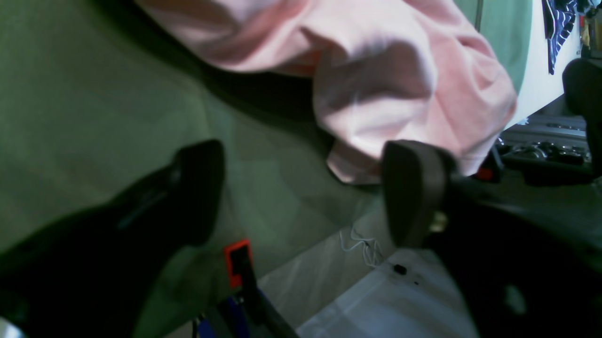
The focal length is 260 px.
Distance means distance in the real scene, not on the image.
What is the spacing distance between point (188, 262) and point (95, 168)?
0.07m

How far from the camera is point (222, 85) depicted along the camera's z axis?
5.49 inches

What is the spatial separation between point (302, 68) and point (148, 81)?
75 mm

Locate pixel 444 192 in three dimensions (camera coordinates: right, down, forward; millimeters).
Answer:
(38, 6, 71)

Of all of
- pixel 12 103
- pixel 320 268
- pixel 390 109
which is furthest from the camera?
pixel 320 268

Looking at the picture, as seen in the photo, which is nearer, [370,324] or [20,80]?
[20,80]

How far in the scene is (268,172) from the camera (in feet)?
0.56

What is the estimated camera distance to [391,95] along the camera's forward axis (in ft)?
0.53

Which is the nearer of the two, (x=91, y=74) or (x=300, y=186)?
(x=91, y=74)

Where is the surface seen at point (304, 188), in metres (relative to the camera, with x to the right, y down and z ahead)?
(-0.002, 0.013, 0.191)

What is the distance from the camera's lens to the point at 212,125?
141 millimetres

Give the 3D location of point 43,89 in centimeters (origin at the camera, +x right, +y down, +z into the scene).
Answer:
(-10.3, -3.3, 9.9)

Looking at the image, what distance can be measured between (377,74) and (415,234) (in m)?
0.10

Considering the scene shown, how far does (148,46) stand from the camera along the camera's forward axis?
11.6 centimetres

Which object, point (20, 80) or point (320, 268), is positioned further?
point (320, 268)

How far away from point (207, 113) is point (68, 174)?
0.07m

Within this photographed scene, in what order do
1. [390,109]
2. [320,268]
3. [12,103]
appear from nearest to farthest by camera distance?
1. [12,103]
2. [390,109]
3. [320,268]

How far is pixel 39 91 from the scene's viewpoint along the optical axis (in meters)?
0.10

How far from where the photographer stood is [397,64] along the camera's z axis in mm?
141

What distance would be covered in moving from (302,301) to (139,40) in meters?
1.54

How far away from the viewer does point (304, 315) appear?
57.76 inches

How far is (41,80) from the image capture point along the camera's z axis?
0.321 ft

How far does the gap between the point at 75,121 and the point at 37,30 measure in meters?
0.04
